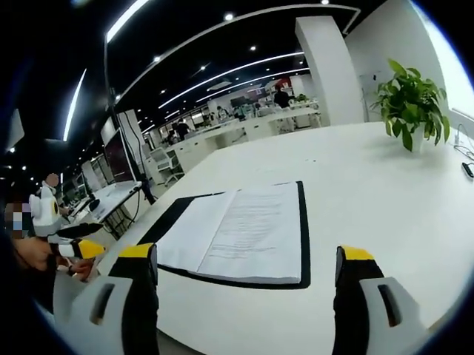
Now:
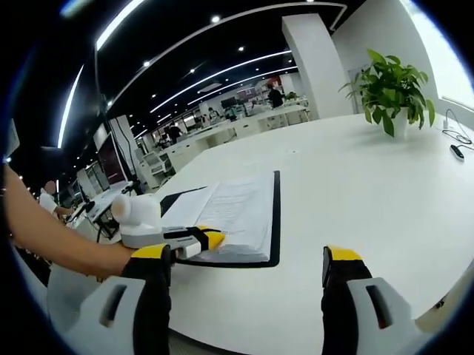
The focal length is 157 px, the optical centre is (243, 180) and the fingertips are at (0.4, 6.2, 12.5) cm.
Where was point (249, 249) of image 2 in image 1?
[277, 269]
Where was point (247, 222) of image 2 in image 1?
[273, 239]
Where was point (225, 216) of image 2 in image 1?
[248, 229]
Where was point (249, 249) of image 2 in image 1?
[278, 269]
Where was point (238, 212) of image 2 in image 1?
[261, 226]
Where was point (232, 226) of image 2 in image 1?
[256, 242]
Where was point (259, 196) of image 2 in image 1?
[284, 209]
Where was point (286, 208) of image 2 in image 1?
[313, 225]
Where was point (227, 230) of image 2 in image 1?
[251, 246]
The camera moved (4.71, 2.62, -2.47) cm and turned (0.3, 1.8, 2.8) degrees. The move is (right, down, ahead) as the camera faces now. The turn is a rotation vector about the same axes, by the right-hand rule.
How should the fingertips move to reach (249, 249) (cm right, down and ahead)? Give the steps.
Match in image 1: (277, 269)
Lens distortion: too large to triangulate
Depth ≈ 23.1 cm
Right of the camera ≈ 0.9 cm
Down from the camera ≈ 10.8 cm
From the fingertips = (right, down, depth) - fingertips = (0.9, 10.8, 23.1) - (0.4, 6.2, 12.5) = (0.5, 4.6, 10.6) cm
Between the fingers? no
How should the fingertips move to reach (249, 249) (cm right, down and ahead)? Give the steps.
Match in image 1: (278, 269)
Lens distortion: too large to triangulate
Depth ≈ 22.9 cm
Right of the camera ≈ 1.0 cm
Down from the camera ≈ 10.8 cm
From the fingertips = (right, down, depth) - fingertips = (1.0, 10.8, 22.9) - (0.4, 6.2, 12.5) = (0.6, 4.6, 10.4) cm
Between the fingers? no
